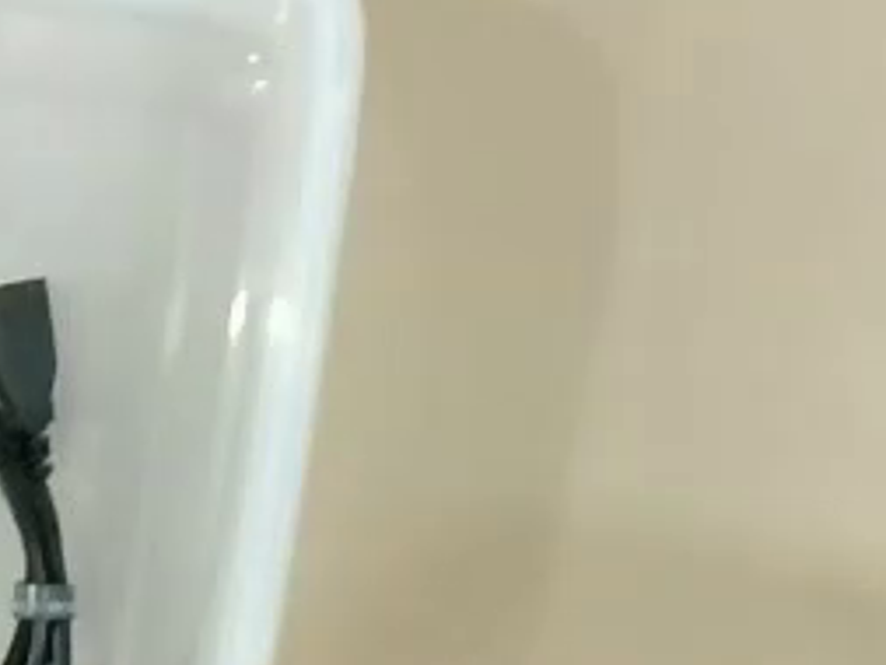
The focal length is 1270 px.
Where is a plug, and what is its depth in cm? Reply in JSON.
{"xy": [15, 309], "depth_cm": 37.1}
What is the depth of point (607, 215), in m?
0.398
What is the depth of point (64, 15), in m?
0.378
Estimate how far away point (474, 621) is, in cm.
42.3
